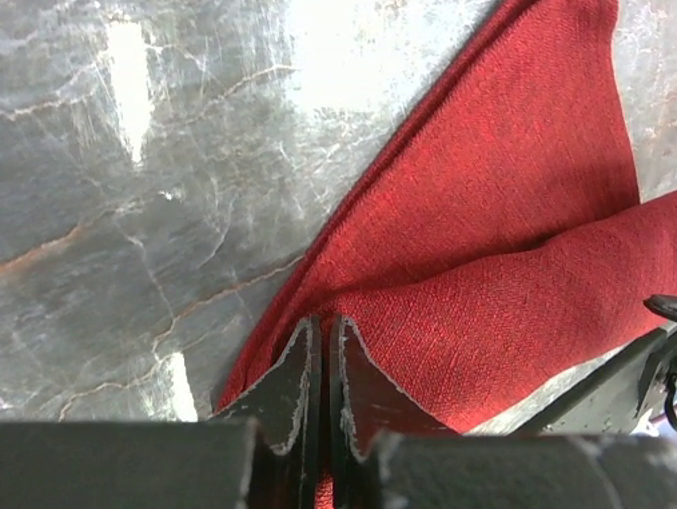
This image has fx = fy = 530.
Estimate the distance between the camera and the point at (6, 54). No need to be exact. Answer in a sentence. The point at (6, 54) sits 9 cm from the camera.
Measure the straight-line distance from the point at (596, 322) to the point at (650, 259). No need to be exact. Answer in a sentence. A string stretched from the point at (596, 322) to the point at (650, 259) would measure 4 cm.
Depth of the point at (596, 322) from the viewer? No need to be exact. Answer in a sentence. The camera is separated from the point at (596, 322) by 20 cm.
